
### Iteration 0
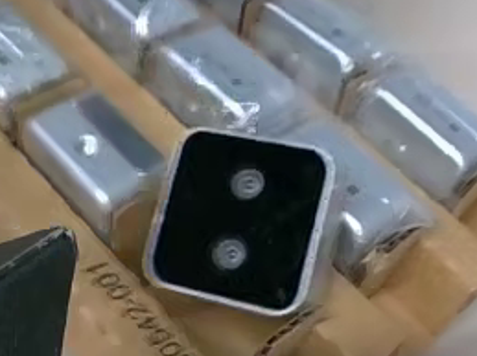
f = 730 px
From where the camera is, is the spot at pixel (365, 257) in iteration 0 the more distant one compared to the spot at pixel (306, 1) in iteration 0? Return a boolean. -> false

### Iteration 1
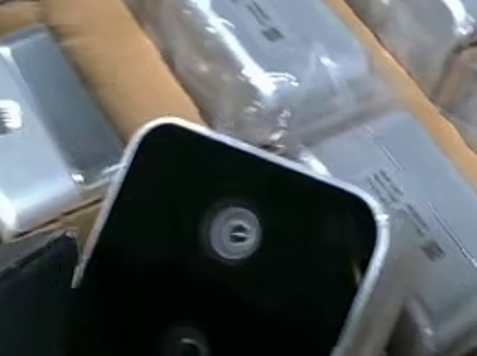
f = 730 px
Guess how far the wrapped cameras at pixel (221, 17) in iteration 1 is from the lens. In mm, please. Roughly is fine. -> 134mm
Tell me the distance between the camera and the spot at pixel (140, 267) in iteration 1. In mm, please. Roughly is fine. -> 100mm
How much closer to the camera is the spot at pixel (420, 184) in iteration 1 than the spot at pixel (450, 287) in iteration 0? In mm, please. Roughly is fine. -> 85mm
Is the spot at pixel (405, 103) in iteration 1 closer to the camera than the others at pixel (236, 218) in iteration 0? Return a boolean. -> true
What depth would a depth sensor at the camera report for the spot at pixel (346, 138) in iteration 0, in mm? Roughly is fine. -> 210mm
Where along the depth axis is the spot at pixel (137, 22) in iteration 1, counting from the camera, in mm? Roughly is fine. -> 142mm
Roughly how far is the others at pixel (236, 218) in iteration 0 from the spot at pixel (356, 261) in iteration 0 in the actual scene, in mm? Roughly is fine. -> 38mm
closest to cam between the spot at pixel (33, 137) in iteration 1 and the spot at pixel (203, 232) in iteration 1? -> the spot at pixel (203, 232) in iteration 1
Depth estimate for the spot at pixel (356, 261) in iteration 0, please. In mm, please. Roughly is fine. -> 192mm
